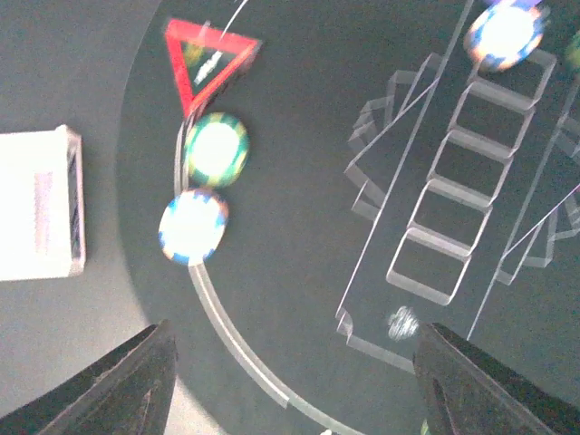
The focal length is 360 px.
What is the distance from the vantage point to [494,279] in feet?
0.761

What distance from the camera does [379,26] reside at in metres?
0.238

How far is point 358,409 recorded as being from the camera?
0.235 m

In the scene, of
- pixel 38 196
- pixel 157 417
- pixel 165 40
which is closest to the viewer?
pixel 157 417

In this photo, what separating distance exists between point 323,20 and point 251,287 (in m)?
0.188

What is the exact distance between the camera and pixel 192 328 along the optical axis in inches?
9.50

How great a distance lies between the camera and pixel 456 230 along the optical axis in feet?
0.766

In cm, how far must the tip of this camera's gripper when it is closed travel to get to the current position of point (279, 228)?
14.6

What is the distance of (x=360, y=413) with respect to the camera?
0.235 meters

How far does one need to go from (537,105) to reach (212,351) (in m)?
0.272

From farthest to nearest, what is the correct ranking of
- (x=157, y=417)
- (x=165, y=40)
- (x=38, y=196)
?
(x=165, y=40) → (x=38, y=196) → (x=157, y=417)

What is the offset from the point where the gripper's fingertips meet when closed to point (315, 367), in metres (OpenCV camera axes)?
(0.017, 0.067, 0.142)

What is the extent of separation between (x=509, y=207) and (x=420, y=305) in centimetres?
8.8

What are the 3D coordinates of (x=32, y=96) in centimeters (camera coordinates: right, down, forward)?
(-18.2, -8.7, 25.1)

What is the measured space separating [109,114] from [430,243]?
0.238m

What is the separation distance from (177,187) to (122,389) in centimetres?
18.9

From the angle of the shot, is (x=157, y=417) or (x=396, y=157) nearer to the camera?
(x=157, y=417)

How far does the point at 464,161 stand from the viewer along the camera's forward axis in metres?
0.234

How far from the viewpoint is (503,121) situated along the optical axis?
0.764ft

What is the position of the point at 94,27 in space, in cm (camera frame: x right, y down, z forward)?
(-13.6, -13.6, 24.9)

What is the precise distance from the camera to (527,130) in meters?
0.232

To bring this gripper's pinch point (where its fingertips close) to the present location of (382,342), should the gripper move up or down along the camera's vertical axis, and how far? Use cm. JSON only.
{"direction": "down", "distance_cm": 4.9}

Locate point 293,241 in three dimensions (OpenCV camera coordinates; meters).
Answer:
(0.005, 0.015, 0.239)

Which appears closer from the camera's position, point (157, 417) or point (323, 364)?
point (157, 417)

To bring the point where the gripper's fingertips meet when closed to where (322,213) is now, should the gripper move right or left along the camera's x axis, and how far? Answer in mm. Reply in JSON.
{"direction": "right", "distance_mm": 21}

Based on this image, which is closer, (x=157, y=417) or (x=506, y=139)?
(x=157, y=417)

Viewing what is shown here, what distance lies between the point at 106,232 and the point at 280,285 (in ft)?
0.418
